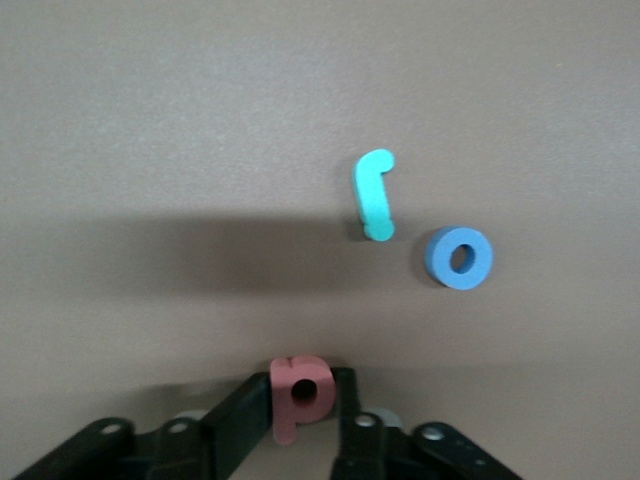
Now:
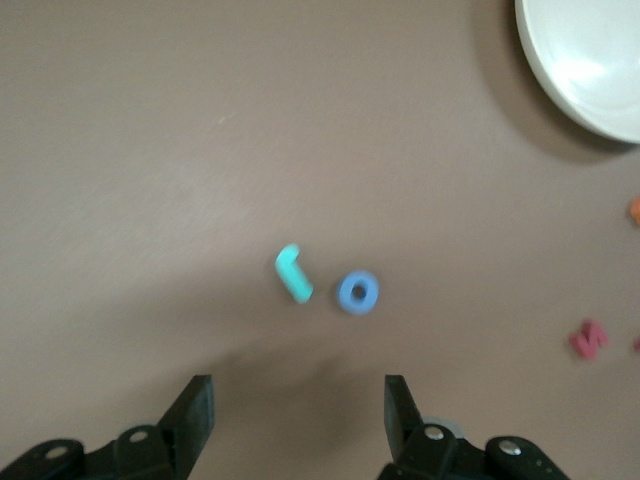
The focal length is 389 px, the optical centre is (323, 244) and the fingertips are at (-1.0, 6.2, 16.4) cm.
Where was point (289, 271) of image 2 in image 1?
[371, 187]
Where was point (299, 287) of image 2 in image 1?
[378, 215]
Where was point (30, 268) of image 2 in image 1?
out of view
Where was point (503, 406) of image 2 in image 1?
out of view
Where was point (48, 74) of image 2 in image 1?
out of view
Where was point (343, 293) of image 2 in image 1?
[438, 253]
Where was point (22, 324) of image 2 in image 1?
out of view
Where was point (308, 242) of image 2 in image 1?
[407, 156]
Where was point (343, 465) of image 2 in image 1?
out of view
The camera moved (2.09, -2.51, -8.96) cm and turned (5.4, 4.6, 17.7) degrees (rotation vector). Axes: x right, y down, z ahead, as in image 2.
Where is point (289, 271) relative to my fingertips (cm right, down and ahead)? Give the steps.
In image 1: (371, 187)
Lens distortion: small
Without the rotation = (371, 187) rotated by (-5.4, -4.6, -17.7) degrees = (326, 217)
Parallax in y = 217 - 271 = -54 px
Pixels from centre = 217 - 244 = -27 px
Depth = (focal length * move down - pixels from centre * move ahead) / parallax = (389 * (-2.51) - (-27) * (-8.96)) / (-54) = (-976.39 - 241.92) / (-54) = -1218.31 / (-54) = 22.6 cm
Right of the camera = (x - centre x) * depth / focal length = (289 - 323) * 22.6 / 389 = -2.0 cm
Down from the camera = (y - centre y) * depth / focal length = (271 - 244) * 22.6 / 389 = 1.6 cm
From the fingertips = (right, down, depth) - fingertips = (-2.0, 1.6, 22.6) - (-1.0, 6.2, 16.4) = (-1.0, -4.6, 6.2) cm
Between the fingers? no
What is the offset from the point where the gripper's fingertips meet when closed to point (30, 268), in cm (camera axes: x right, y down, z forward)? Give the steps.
In image 1: out of view, so can't triangulate
Estimated depth ≈ 20.4 cm
Right of the camera = (x - centre x) * depth / focal length = (30 - 323) * 20.4 / 389 = -15.4 cm
Down from the camera = (y - centre y) * depth / focal length = (268 - 244) * 20.4 / 389 = 1.3 cm
From the fingertips = (right, down, depth) - fingertips = (-15.4, 1.3, 20.4) - (-1.0, 6.2, 16.4) = (-14.4, -4.9, 4.0) cm
Between the fingers? no
